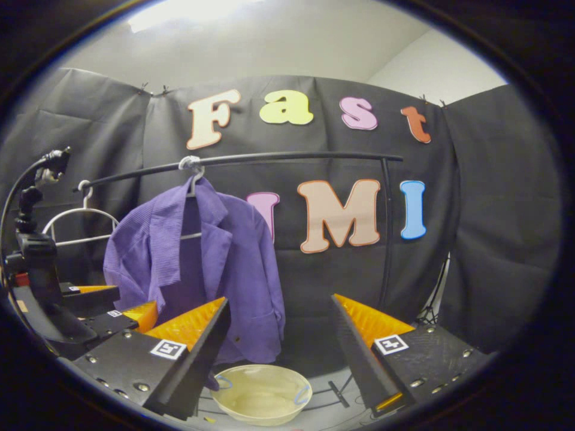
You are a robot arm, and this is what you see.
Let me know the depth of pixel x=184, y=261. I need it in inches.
13.4 inches
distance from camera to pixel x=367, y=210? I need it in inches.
29.3 inches
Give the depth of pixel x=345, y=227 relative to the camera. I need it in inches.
29.2 inches
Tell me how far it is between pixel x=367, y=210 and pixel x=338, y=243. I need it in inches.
7.7 inches
